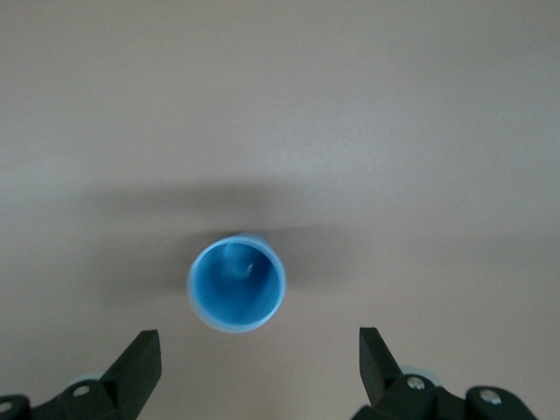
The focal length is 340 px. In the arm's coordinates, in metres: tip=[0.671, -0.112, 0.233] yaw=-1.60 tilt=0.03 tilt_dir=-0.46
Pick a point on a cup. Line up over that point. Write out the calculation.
Cup: pixel (236, 283)
Where the gripper would land: (268, 245)
Gap right in the image ≈ -0.038 m
Gap up in the image ≈ -0.044 m
Image right, in the arm's axes = (cos(yaw), sin(yaw)) = (cos(-1.60), sin(-1.60)) = (-0.029, -1.000)
Image up, in the arm's axes = (-sin(yaw), cos(yaw)) = (1.000, -0.029)
Move = gap right × image right + gap up × image up = -0.038 × (-0.029, -1.000) + (-0.044) × (1.000, -0.029) = (-0.043, 0.039) m
Target = tip + move = (0.671, -0.112) + (-0.043, 0.039) = (0.628, -0.073) m
Distance to move = √((-0.043)² + 0.039²) = 0.058 m
Lined up before moving (within 0.02 m)? 0.058 ≥ 0.02, so no
